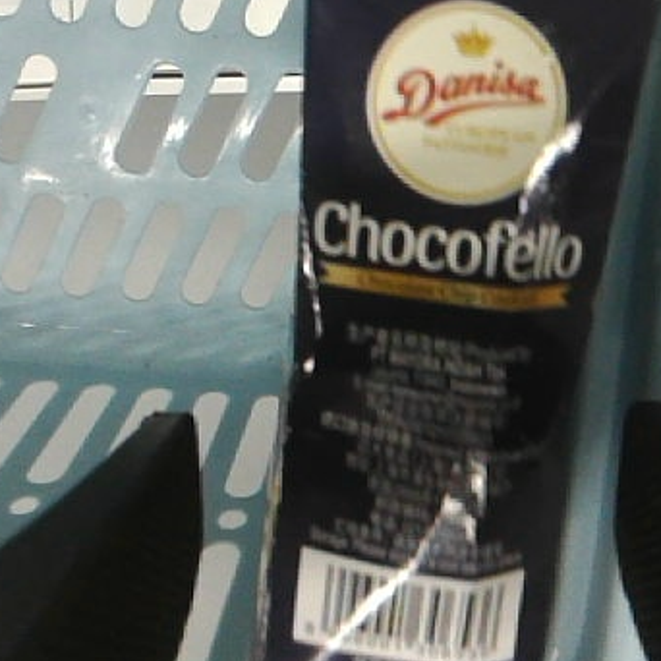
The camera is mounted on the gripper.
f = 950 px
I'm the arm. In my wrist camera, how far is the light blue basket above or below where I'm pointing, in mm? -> 7 millimeters up
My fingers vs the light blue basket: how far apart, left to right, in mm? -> 102 millimeters to the left
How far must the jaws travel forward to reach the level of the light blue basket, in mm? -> 166 millimeters
